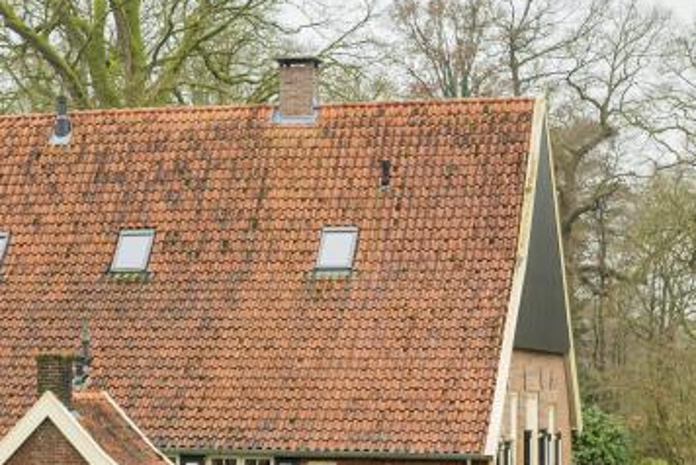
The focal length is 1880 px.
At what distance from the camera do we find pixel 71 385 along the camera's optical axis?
23646mm

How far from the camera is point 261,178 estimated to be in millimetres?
31064

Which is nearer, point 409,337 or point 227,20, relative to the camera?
point 409,337

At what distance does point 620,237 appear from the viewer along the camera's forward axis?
4719 centimetres

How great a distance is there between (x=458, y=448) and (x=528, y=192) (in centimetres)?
513

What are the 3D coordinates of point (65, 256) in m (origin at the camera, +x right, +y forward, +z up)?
(-4.62, 30.60, -0.40)

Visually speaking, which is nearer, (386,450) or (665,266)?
(386,450)

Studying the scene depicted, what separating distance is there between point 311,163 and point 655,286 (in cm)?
2228

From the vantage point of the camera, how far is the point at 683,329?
49.7 metres

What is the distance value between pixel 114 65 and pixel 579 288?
43.1ft

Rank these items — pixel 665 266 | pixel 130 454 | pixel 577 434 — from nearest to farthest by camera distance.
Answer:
1. pixel 130 454
2. pixel 577 434
3. pixel 665 266

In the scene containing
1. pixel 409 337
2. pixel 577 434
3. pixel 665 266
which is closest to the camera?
pixel 409 337

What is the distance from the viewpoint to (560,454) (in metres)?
33.5

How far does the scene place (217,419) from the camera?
2757 centimetres

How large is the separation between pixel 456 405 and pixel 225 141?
7.41 m

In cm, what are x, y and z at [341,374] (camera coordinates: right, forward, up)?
(-10, 2772, -208)

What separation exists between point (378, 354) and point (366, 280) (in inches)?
63.9

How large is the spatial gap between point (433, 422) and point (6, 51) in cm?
1844

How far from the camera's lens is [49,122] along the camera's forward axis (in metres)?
33.1

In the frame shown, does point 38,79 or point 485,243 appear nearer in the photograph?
point 485,243

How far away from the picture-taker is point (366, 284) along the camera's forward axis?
2902cm

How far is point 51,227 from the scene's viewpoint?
102 ft

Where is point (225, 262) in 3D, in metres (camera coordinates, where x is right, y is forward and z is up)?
(-1.95, 29.92, -0.48)
